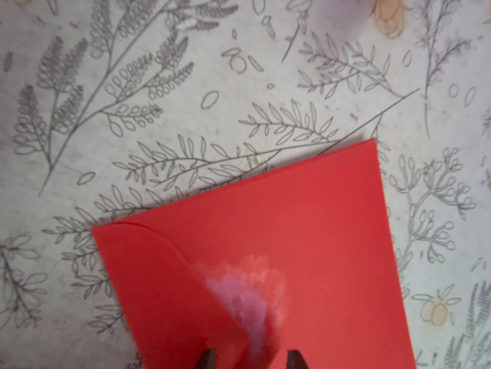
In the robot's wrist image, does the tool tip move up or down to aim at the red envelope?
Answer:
up
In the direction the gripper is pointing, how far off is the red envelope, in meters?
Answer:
0.015
